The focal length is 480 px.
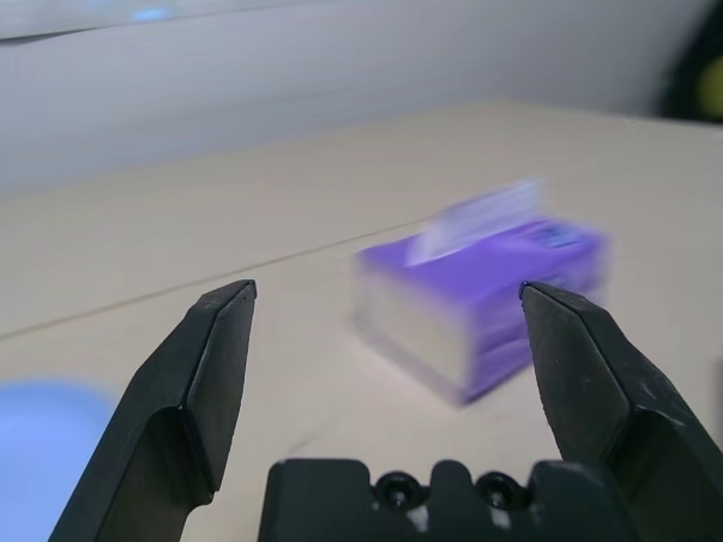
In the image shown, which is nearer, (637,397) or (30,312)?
(637,397)

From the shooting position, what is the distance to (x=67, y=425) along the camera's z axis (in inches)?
9.88

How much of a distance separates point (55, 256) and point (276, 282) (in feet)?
1.127

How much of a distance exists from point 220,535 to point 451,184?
0.505 meters

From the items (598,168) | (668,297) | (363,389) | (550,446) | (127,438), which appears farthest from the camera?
(598,168)

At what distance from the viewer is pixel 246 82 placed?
3.593ft

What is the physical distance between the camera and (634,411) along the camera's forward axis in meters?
0.081

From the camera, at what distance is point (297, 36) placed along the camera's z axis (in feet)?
3.629

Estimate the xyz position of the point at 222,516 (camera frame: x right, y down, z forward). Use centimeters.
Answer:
(-6.4, 11.3, 21.6)

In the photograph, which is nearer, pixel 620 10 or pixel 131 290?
pixel 131 290

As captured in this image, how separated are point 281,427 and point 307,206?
1.281 ft

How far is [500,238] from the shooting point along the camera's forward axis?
290 millimetres

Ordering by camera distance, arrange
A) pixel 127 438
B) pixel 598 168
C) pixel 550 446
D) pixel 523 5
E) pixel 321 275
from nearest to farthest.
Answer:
pixel 127 438 → pixel 550 446 → pixel 321 275 → pixel 598 168 → pixel 523 5

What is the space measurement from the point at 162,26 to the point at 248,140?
0.966ft

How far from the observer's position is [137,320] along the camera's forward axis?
0.397 meters

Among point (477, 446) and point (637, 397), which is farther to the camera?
point (477, 446)

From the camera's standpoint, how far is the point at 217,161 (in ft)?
3.216

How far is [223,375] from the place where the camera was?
0.095 m

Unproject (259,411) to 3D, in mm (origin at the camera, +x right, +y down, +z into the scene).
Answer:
(-60, 83, 277)

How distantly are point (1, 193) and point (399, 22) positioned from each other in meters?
1.001

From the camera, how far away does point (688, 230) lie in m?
0.411

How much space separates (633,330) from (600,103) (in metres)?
1.602

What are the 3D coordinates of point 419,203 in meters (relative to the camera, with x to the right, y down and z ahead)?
(0.069, -0.081, 0.569)
